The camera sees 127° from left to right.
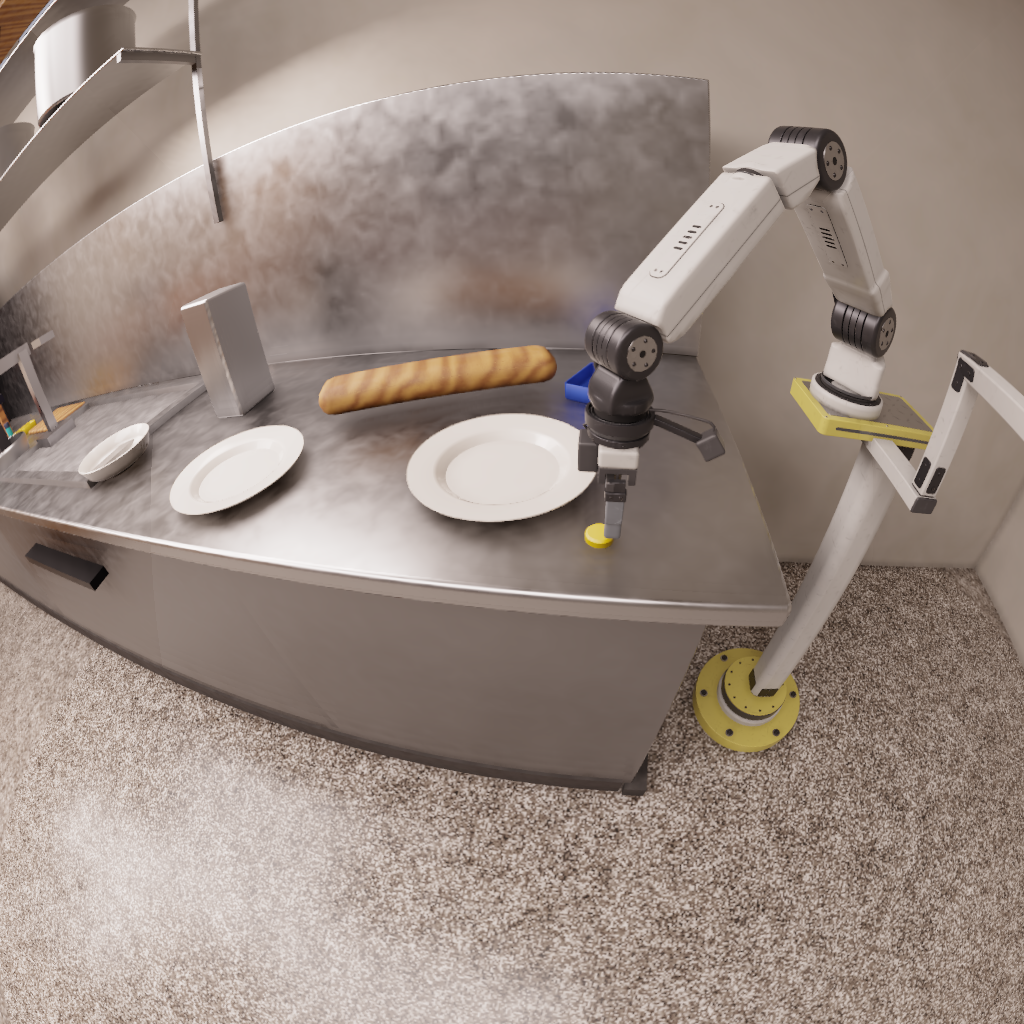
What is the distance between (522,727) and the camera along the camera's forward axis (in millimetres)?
897

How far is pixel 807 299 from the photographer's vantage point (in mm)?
1054

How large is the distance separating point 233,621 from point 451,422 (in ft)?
2.127

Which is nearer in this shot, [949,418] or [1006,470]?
[949,418]

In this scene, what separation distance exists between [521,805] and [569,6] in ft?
7.036

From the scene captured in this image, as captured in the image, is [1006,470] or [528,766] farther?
[1006,470]

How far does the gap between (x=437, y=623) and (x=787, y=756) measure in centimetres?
116.8

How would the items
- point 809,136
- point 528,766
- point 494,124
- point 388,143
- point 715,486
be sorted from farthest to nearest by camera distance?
1. point 528,766
2. point 388,143
3. point 494,124
4. point 715,486
5. point 809,136

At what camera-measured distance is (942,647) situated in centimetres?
121.7

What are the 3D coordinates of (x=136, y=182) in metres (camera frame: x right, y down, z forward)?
(-1.478, -1.297, 1.037)

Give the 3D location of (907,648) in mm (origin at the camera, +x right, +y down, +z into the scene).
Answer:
(1529, 528, 1260)

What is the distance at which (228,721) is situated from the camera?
127.7cm

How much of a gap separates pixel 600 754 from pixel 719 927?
621 millimetres

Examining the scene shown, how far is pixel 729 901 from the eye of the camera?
0.787m

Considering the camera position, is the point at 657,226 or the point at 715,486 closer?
the point at 715,486

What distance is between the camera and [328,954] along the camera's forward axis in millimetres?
724

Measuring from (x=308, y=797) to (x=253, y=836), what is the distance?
0.230 m

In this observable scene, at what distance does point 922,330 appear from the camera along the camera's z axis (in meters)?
0.978

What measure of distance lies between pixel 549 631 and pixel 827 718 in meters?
1.191

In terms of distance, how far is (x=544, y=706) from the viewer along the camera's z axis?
81.4cm

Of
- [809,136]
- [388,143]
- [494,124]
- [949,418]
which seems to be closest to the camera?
[809,136]

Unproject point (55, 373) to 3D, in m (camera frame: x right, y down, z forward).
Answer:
(-2.272, -0.689, 1.405)

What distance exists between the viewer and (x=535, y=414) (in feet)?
2.690
